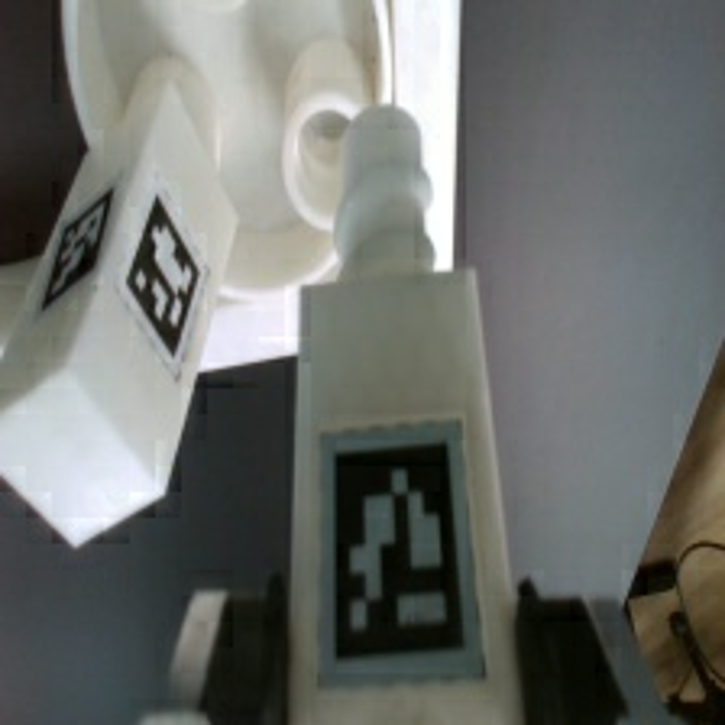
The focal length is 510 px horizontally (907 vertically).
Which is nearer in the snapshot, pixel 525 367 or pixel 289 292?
pixel 289 292

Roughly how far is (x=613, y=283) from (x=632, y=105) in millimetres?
57

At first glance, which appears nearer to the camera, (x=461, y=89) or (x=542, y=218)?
(x=461, y=89)

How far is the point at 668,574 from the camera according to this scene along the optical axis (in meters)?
1.753

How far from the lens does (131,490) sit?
143mm

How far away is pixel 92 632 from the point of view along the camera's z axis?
36.9 centimetres

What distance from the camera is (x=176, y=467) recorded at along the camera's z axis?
29.4cm

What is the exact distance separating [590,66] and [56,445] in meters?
0.195

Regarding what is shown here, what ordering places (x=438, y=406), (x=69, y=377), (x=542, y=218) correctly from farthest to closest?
(x=542, y=218), (x=69, y=377), (x=438, y=406)

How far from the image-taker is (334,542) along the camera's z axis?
7.5cm

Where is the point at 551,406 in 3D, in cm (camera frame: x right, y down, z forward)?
(10.4, 1.6, 28.9)

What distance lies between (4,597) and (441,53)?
0.352 meters

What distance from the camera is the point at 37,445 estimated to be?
5.22 inches

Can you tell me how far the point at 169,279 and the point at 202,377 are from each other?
0.116 meters

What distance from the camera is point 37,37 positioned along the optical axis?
18.4 centimetres

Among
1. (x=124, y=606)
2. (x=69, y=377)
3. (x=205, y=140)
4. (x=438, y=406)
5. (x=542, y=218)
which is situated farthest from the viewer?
(x=124, y=606)

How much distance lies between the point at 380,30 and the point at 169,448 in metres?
0.094

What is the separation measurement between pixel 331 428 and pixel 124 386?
3.19 inches

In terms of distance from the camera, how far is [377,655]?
0.071 meters

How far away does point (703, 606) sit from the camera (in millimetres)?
1919

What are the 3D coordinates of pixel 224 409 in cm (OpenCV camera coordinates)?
(-7.7, 1.6, 27.4)

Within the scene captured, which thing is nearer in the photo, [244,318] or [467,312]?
[467,312]

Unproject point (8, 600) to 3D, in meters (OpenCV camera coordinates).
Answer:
(-0.242, 0.092, 0.344)
